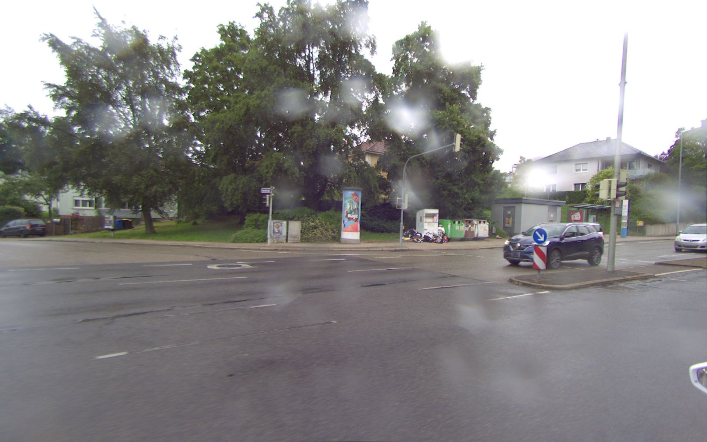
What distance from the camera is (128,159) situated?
27.5 m

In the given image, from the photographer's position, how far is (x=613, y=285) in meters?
9.27

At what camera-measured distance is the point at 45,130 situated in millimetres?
25920

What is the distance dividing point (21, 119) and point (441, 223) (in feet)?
94.6

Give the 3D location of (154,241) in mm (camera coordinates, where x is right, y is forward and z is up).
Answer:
(-12778, 23021, -1064)

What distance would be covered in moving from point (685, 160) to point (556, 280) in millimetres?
52061

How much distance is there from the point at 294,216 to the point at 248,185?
4063mm

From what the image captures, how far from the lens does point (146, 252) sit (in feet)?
49.8

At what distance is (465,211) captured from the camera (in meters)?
32.1

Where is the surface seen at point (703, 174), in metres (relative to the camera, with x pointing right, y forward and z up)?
(43.15, 45.03, 5.94)

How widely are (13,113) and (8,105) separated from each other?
59 cm

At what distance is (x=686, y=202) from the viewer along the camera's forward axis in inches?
1540

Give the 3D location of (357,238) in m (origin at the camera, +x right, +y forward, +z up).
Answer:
(0.09, 23.17, -0.91)

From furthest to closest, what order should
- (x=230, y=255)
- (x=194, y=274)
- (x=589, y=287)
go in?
(x=230, y=255)
(x=194, y=274)
(x=589, y=287)

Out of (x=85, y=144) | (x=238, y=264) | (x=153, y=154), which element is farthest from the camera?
(x=153, y=154)

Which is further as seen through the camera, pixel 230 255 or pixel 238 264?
pixel 230 255

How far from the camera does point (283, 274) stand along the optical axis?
9999 mm

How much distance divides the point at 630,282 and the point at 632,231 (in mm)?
33707

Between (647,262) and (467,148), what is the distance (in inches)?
598

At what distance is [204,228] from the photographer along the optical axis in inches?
1208

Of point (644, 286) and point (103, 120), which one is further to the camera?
point (103, 120)

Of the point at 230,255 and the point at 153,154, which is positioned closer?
the point at 230,255

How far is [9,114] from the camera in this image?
2319cm
